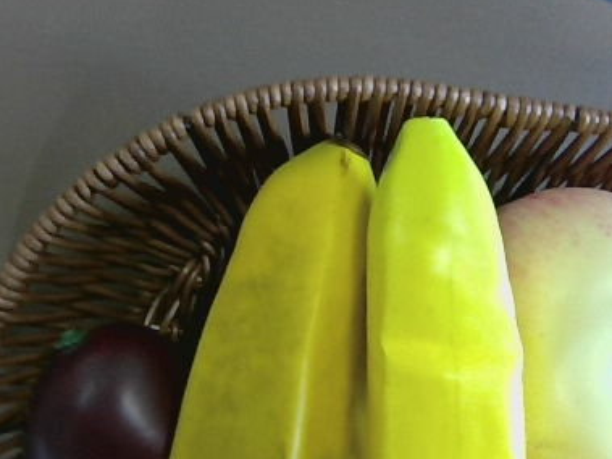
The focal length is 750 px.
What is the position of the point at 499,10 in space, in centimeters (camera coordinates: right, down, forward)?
(6.5, -7.3, 24.6)

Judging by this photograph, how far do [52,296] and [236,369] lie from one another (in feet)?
0.232

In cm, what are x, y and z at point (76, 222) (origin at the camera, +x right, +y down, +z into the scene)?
(-6.4, -0.2, 20.7)

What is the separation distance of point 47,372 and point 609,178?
0.581ft

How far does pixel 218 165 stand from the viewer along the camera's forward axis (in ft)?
0.712

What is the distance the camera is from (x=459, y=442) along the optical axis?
0.157 m

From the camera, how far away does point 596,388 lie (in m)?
0.185

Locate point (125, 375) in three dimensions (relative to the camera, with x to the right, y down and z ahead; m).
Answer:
(-0.050, 0.040, 0.207)

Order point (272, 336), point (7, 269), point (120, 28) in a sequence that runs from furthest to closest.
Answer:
point (120, 28)
point (7, 269)
point (272, 336)

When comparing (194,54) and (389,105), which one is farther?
(194,54)

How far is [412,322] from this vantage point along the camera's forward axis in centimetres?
16.2

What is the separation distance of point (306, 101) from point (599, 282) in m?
0.088

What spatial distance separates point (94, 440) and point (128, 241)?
0.058m

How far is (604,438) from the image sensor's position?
188mm

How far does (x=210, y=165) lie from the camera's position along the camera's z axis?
216 mm

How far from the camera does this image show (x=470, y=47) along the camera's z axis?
9.75 inches

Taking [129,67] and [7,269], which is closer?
[7,269]

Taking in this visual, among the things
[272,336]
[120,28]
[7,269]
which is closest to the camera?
[272,336]

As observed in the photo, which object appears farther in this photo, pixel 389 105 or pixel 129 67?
pixel 129 67

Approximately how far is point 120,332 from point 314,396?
72 mm

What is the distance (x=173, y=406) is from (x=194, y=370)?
0.077 ft

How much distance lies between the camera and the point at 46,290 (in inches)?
8.52

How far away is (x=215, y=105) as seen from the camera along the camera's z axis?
0.199 meters
